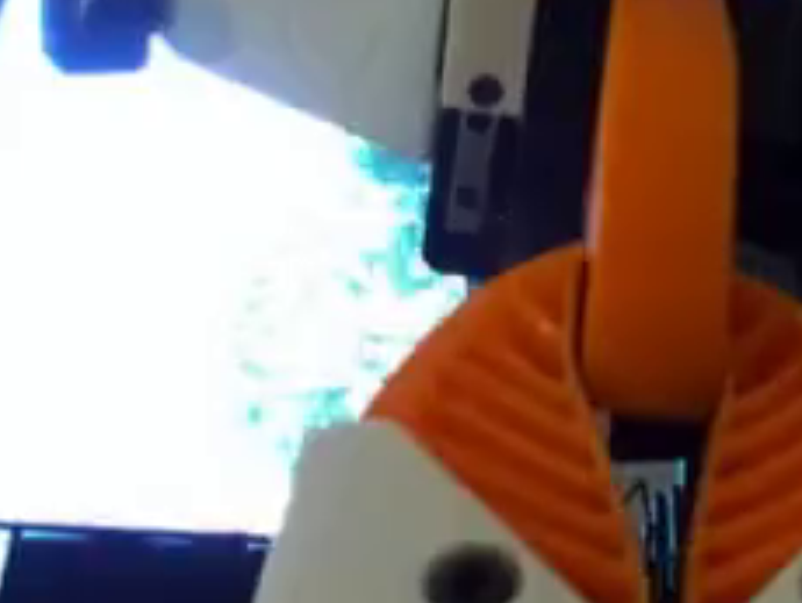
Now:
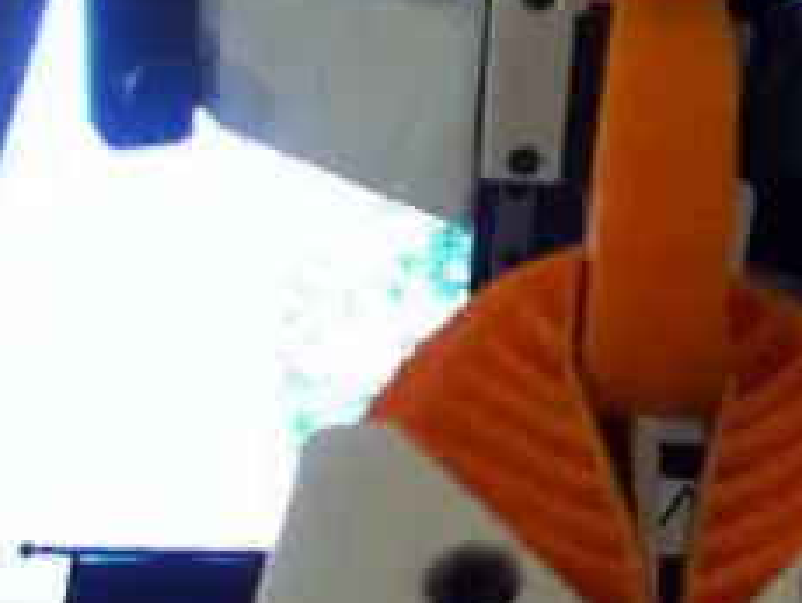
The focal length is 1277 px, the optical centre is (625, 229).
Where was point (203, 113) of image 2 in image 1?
[160, 40]
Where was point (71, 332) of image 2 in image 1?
[22, 306]
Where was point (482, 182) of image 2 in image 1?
[443, 114]
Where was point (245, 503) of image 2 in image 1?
[195, 485]
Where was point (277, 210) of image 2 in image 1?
[238, 192]
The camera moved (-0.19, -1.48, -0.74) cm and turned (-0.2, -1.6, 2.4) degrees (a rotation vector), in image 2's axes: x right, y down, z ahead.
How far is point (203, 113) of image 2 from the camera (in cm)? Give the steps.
In image 1: (160, 40)
Lens distortion: small
With the camera's turn undone = (160, 40) rotated by (0.2, 1.6, -2.4) degrees = (192, 56)
Disparity in y = 56 − 113 = -57 px
Pixels from centre = 56 − 229 = -173 px
Depth = (focal length × move down − pixels from centre × move ahead) / disparity = (1277 × (-1.48) − (-173) × (-0.74)) / (-57) = (-1889.96 − 128.02) / (-57) = -2017.98 / (-57) = 35.4 cm
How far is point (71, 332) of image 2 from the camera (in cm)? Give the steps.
In image 1: (22, 306)
Lens distortion: small
With the camera's turn undone = (22, 306) rotated by (0.2, 1.6, -2.4) degrees = (69, 325)
Disparity in y = 325 − 332 = -7 px, too small to triangulate
Estimated depth ≈ 283.7 cm
